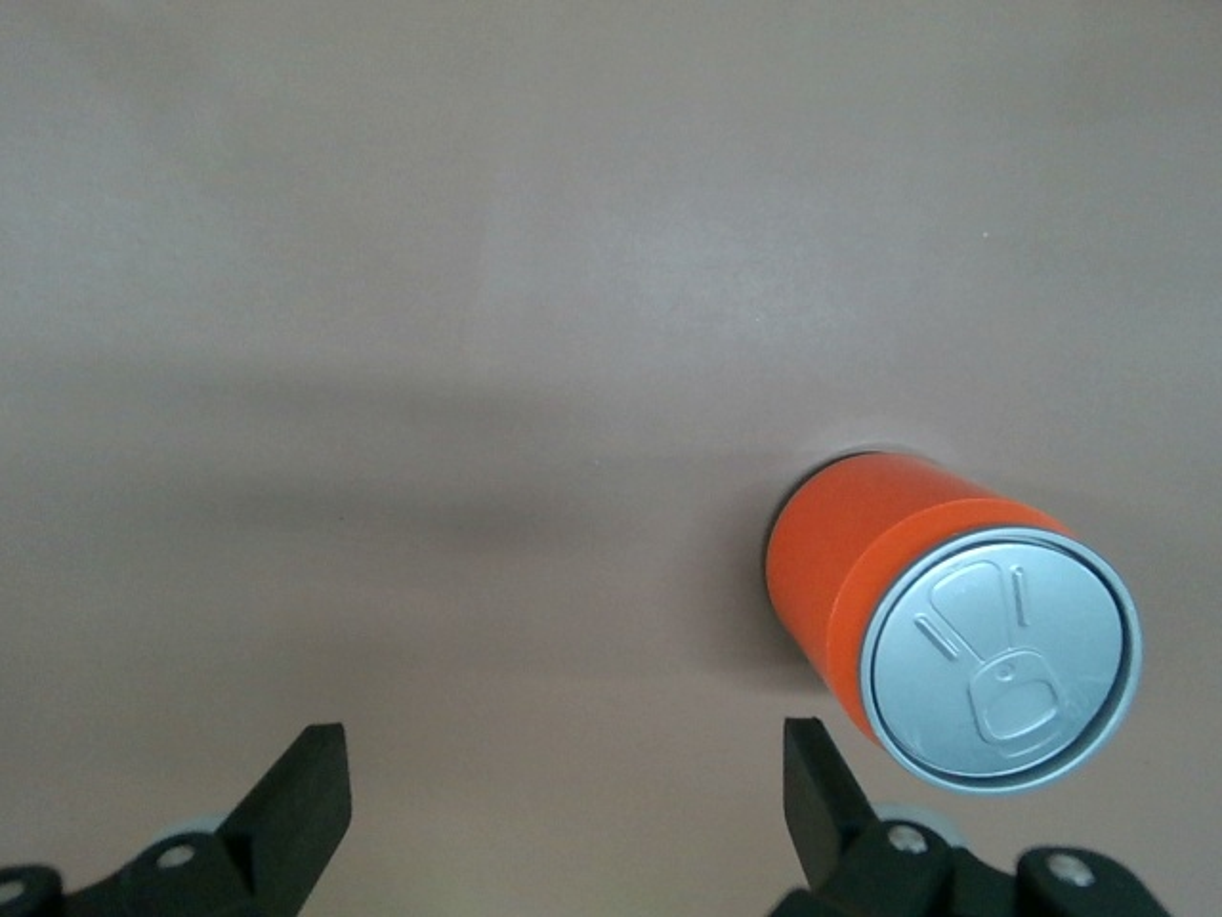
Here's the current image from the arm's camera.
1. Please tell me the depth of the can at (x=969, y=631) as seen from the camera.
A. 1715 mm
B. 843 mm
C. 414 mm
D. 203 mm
C.
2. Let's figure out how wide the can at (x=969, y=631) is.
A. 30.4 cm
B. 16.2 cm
B.
